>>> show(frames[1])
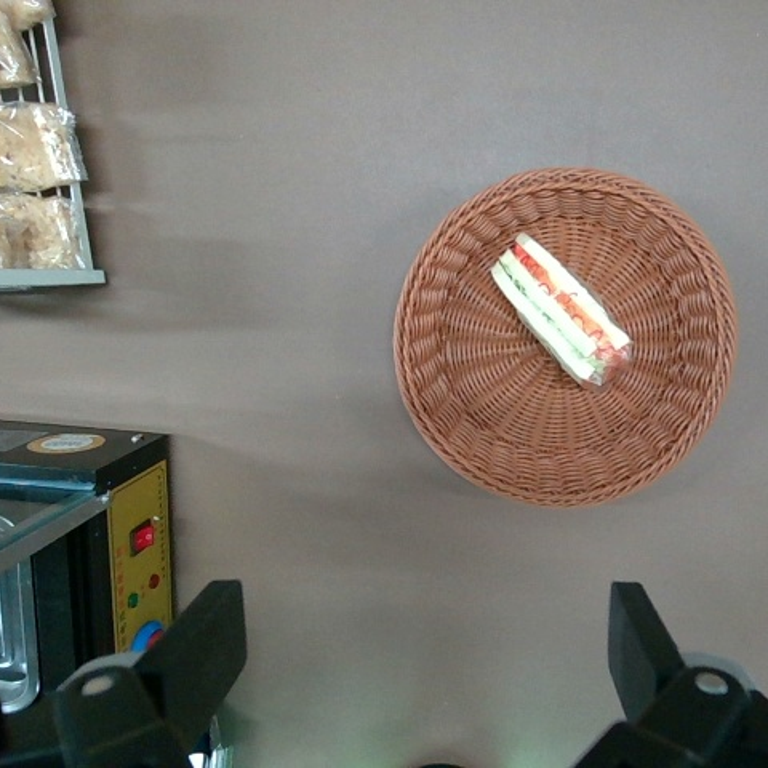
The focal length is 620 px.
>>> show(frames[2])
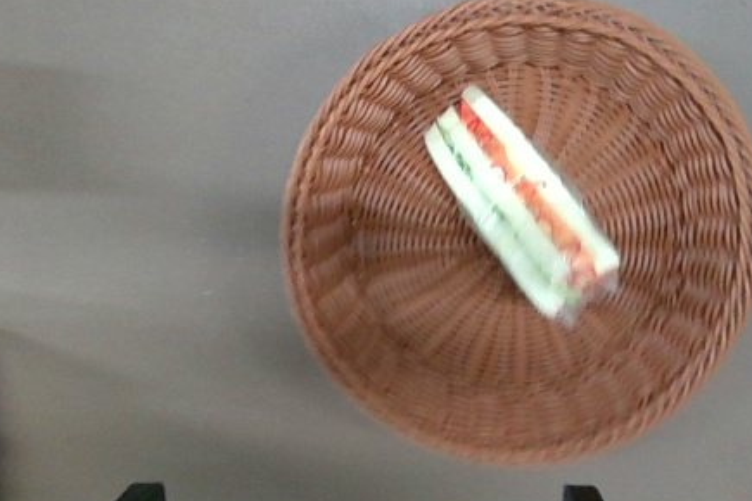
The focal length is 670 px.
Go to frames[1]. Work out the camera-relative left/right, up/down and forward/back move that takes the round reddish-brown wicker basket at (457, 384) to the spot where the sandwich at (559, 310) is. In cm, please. Right by 8.2 centimeters; up by 5.7 centimeters; back by 10.1 centimeters.
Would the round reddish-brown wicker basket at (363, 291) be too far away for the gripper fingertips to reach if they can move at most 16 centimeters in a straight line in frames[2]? Yep.
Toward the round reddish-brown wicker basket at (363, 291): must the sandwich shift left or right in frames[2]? Left.
